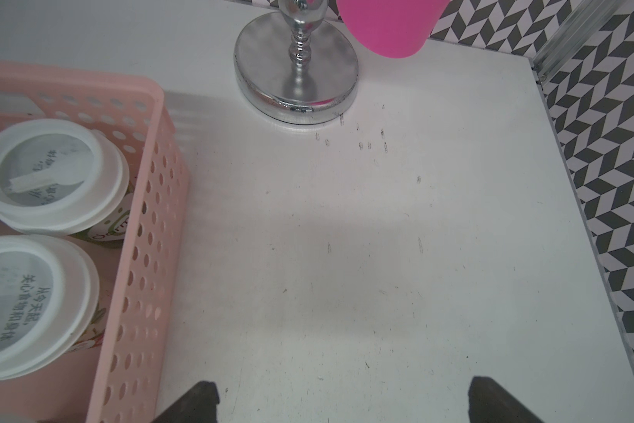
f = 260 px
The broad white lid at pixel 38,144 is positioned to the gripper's left.
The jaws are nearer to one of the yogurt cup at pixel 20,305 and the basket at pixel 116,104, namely the yogurt cup.
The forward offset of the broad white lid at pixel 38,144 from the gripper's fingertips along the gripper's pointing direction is 11.1 cm.
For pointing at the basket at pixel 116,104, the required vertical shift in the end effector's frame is up.
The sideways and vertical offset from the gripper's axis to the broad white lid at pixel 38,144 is 19.0 cm to the left and 6.4 cm up.
